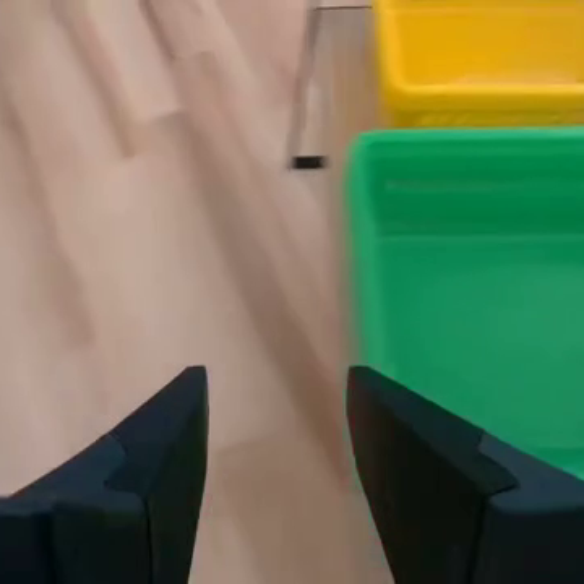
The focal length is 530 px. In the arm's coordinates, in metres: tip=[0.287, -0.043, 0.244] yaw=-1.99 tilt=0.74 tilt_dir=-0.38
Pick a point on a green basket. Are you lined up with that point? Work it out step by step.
Green basket: at (553, 244)
Going straight down, the gripper lands at: (264, 467)
Offset right in the picture ≈ 0.132 m
Offset up in the picture ≈ 0.089 m
Picture right, in the arm's axes = (cos(yaw), sin(yaw)) = (cos(-1.99), sin(-1.99)) = (-0.407, -0.913)
Picture up, in the arm's axes = (-sin(yaw), cos(yaw)) = (0.913, -0.407)
Move = offset right × picture right + offset up × picture up = 0.132 × (-0.407, -0.913) + 0.089 × (0.913, -0.407) = (0.028, -0.157) m
Goal = tip + move = (0.287, -0.043) + (0.028, -0.157) = (0.315, -0.200) m
Length of the move = √(0.028² + (-0.157)²) = 0.159 m
Lined up (within 0.02 m)? 0.159 ≥ 0.02, so no
